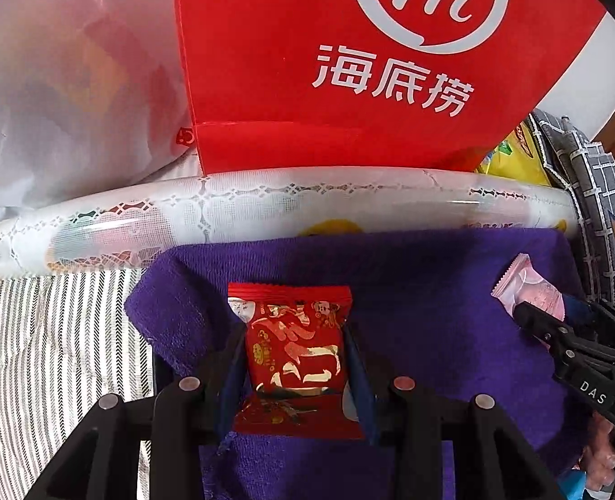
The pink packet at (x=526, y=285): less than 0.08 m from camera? No
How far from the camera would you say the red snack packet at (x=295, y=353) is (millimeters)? It's roughly 92 mm from the lens.
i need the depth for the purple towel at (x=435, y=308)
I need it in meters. I'd say 0.158 m.
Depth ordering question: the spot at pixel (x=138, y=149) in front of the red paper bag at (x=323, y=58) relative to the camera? No
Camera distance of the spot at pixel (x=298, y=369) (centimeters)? It's roughly 8.8 cm from the lens.
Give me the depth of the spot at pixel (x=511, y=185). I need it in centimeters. That's 16.5 cm.
